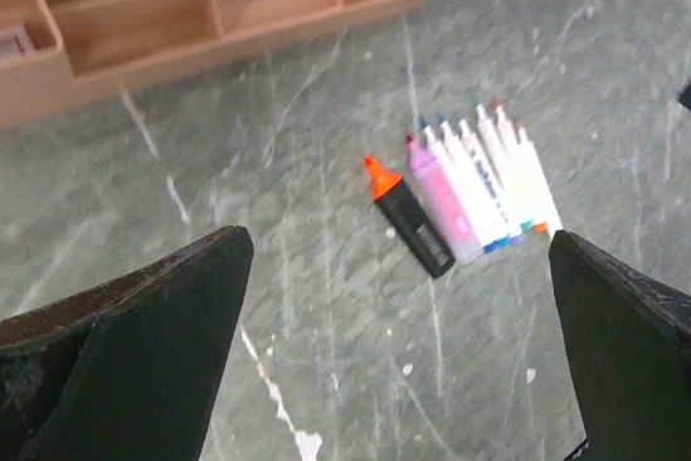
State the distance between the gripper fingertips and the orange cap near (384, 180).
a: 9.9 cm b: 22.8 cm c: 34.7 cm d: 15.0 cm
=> b
